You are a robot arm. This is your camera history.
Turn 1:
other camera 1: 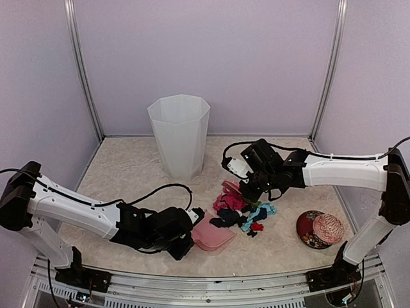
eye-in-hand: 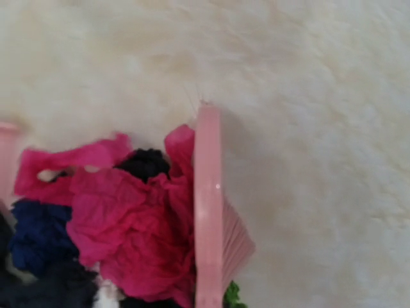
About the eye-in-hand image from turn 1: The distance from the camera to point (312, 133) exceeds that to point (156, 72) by 3.5 centimetres.
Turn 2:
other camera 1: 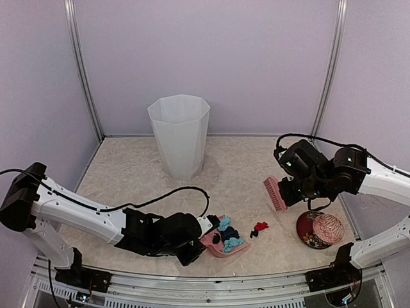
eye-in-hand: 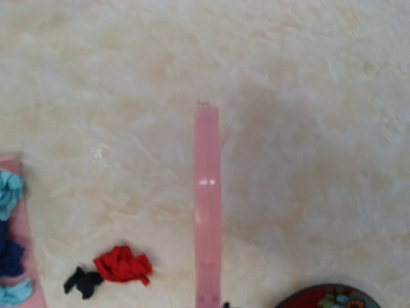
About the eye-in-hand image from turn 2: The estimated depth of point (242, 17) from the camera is 34.9 centimetres.
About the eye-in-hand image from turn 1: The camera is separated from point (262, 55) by 25.9 centimetres.
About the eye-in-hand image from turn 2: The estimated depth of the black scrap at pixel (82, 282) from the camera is 25.2 centimetres.
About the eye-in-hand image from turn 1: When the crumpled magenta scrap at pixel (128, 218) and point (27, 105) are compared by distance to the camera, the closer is the crumpled magenta scrap at pixel (128, 218).
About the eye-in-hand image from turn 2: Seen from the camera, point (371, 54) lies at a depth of 37.0 centimetres.
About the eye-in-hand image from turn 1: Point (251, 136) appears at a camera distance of 24.3 centimetres.
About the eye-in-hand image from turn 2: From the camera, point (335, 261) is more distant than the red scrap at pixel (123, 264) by 4.1 centimetres.
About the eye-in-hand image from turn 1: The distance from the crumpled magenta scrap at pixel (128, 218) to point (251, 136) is 12.0 centimetres.
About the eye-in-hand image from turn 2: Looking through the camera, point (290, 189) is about 30.8 centimetres away.
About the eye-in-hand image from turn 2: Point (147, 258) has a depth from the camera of 26.7 centimetres.
